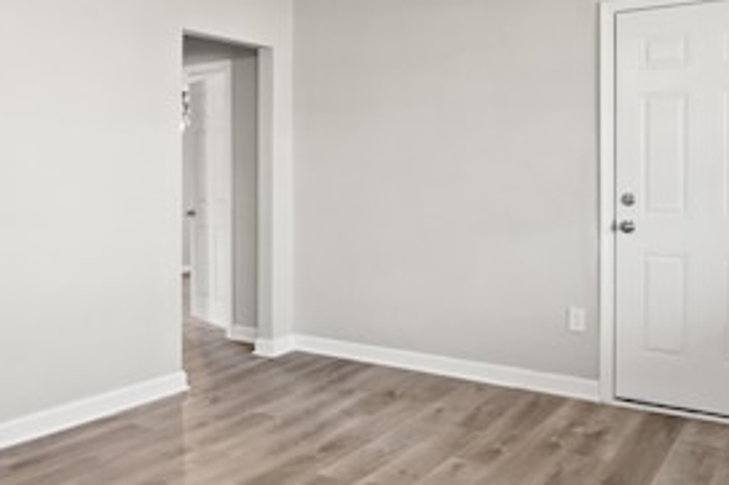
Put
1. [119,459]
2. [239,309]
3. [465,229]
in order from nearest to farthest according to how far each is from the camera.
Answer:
1. [119,459]
2. [465,229]
3. [239,309]

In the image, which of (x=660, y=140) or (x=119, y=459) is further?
(x=660, y=140)

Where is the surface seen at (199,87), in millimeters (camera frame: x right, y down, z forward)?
(-1371, -1289, 6224)

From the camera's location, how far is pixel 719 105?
4.17 m

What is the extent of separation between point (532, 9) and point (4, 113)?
2.95 meters

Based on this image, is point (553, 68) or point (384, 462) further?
point (553, 68)

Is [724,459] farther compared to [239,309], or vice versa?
[239,309]

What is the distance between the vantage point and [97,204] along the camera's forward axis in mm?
3824

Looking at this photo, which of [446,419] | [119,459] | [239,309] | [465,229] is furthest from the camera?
[239,309]

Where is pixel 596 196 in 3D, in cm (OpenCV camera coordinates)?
(119, -27, 450)

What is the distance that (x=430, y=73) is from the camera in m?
4.90

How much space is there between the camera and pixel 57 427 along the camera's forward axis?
3.62 meters

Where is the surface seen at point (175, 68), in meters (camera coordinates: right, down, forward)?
(-1.08, -1.00, 4.27)

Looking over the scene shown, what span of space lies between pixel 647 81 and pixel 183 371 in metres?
2.98

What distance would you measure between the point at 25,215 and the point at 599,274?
118 inches

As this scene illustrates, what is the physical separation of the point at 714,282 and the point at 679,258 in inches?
7.2

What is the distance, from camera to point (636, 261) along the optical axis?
4.44 m

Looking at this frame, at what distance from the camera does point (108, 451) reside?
341 cm

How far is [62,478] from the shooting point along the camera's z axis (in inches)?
122

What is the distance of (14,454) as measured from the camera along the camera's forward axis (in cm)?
330

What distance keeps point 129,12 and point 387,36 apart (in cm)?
174

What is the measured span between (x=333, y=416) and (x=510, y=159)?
5.89 feet

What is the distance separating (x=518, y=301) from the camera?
15.6 ft
